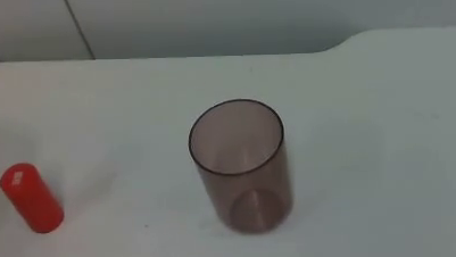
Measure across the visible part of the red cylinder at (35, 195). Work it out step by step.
Actual span ≈ 2.8 cm
Endpoints: (16, 209), (47, 188)
Apparent span = √((47 - 16)² + (209 - 188)²) = 37 px
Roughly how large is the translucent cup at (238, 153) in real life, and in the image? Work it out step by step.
Actual span ≈ 10.7 cm
Endpoints: (232, 101), (247, 232)
Apparent span = √((247 - 232)² + (232 - 101)²) = 132 px
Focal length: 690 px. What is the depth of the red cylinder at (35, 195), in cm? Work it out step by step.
Depth = focal length × actual span / apparent span = 690 × 2.8 / 37 = 52.2 cm
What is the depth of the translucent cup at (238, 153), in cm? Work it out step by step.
Depth = focal length × actual span / apparent span = 690 × 10.7 / 132 = 55.9 cm
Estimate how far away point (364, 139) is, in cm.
61.3
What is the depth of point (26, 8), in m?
0.71
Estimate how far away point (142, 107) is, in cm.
66.7
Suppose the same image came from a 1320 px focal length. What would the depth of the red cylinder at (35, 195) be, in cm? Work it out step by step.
Depth = focal length × actual span / apparent span = 1320 × 2.8 / 37 = 99.9 cm
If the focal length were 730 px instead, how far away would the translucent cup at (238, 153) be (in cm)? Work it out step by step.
Depth = focal length × actual span / apparent span = 730 × 10.7 / 132 = 59.2 cm
